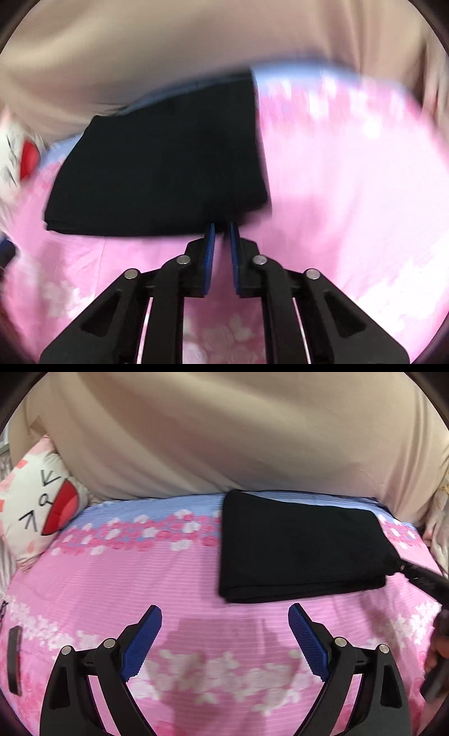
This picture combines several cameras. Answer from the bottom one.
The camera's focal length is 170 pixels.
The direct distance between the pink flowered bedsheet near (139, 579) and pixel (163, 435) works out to 0.29 m.
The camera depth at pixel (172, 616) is 0.20 m.
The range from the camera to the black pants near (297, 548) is 0.23 m.
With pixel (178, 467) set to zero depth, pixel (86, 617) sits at -0.16 m.
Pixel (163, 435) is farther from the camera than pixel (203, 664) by 0.11 m.
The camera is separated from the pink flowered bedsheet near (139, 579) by 0.25 m.
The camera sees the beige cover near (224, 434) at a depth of 0.26 m.
